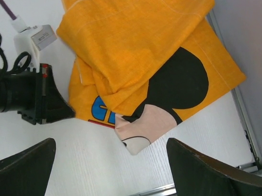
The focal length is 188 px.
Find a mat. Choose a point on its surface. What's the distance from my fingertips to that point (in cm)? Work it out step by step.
Where the fingertips would meet: pixel (110, 140), depth ≈ 14.9 cm
Mat: pixel (144, 41), depth ≈ 38.1 cm
Ahead = object depth - fingertip depth = 38.1 - 14.9 = 23.2 cm
Right of the fingertips ≈ 6.3 cm
Down from the fingertips ≈ -16.9 cm
Straight-line distance = sqrt(ahead^2 + right^2 + down^2) = sqrt(23.2^2 + 6.3^2 + (-16.9)^2) = 29.4 cm
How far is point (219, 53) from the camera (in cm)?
40.2
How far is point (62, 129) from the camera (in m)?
0.39
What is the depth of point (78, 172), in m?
0.38
